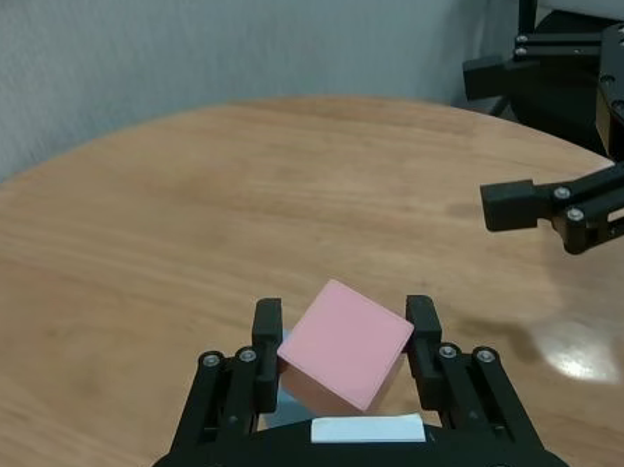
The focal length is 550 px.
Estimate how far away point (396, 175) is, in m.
0.381
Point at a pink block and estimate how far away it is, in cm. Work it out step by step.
Location: (342, 350)
Opposite edges: (310, 409), (371, 301)
Size in pixels = √((371 − 310)² + (409 − 301)²) = 124 px
Physical size ≈ 3.6 cm
Depth = focal length × physical size ÷ size in pixels = 550 × 3.6 ÷ 124 = 16.0 cm
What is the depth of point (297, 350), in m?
0.149
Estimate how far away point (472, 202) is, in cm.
35.5
